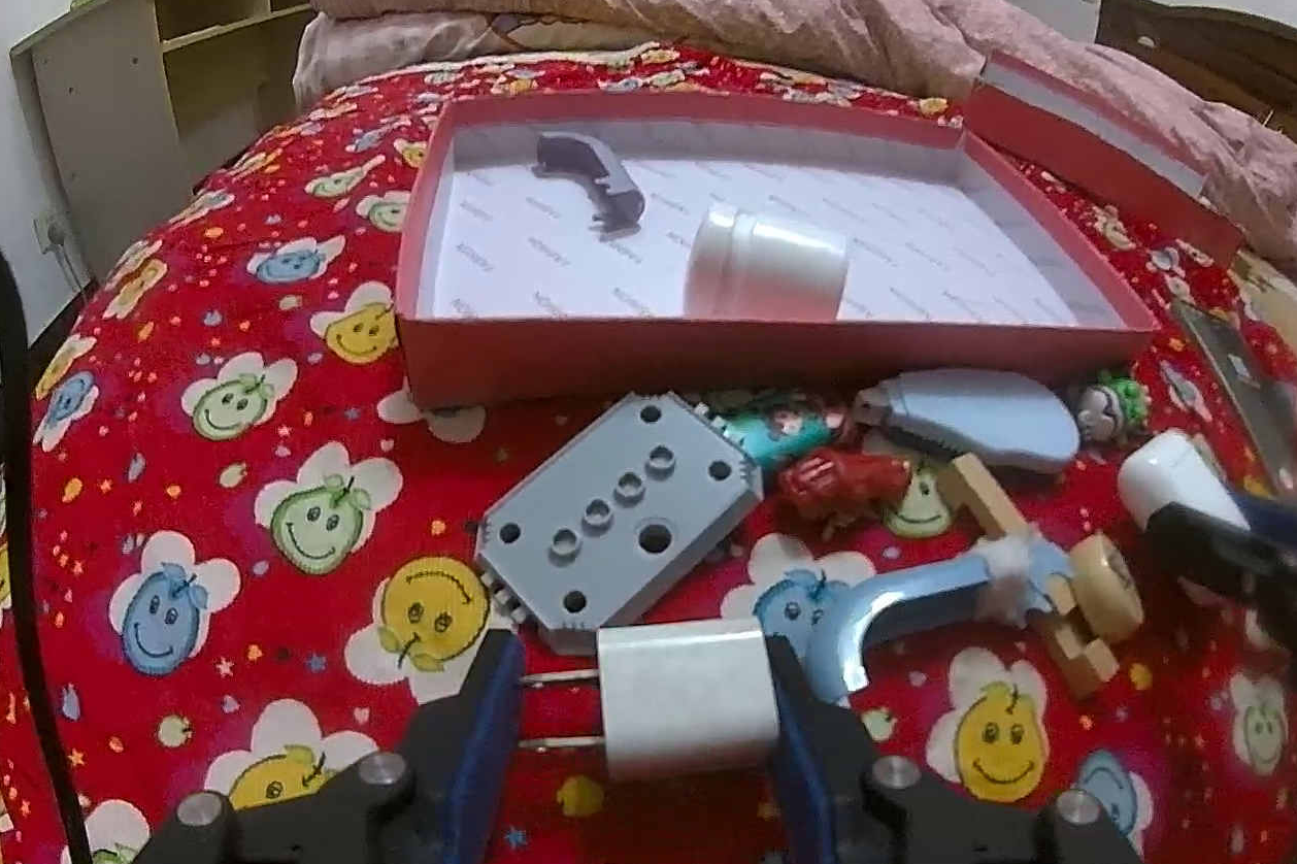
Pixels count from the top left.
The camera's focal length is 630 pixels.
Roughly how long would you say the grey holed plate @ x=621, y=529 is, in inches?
2.5

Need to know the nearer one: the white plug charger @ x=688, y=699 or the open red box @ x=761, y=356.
white plug charger

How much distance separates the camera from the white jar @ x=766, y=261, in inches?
6.4

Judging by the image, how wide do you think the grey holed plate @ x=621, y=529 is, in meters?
0.042

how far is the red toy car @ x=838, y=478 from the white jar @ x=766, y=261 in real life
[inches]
2.5

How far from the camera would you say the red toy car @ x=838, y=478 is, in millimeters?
151

